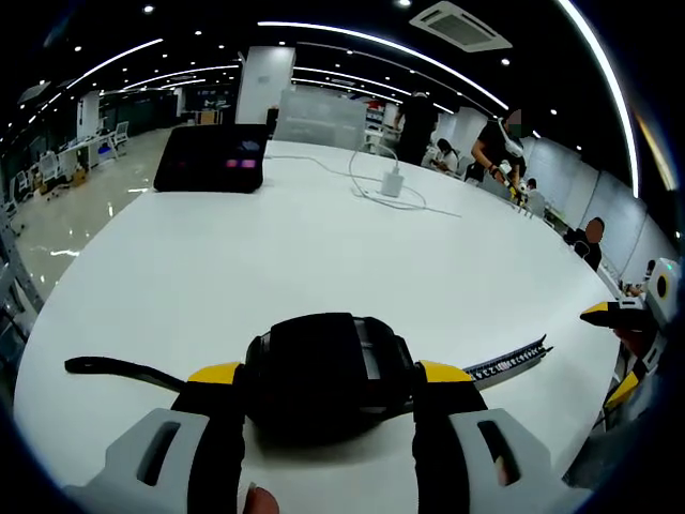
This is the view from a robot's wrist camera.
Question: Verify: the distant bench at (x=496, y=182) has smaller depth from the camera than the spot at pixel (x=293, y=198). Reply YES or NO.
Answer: NO

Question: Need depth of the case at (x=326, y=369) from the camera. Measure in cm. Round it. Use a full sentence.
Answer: From the lens, the case at (x=326, y=369) is about 8 centimetres away.

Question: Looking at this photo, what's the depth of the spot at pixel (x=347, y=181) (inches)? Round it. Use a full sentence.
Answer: The depth of the spot at pixel (x=347, y=181) is 22 inches.

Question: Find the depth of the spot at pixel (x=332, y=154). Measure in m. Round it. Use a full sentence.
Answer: Looking through the camera, the spot at pixel (x=332, y=154) is about 0.82 metres away.

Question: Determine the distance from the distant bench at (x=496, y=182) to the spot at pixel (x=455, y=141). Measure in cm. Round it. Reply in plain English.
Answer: Straight-line distance, the distant bench at (x=496, y=182) to the spot at pixel (x=455, y=141): 507 centimetres.

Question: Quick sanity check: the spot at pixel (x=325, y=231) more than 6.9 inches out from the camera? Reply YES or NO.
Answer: YES

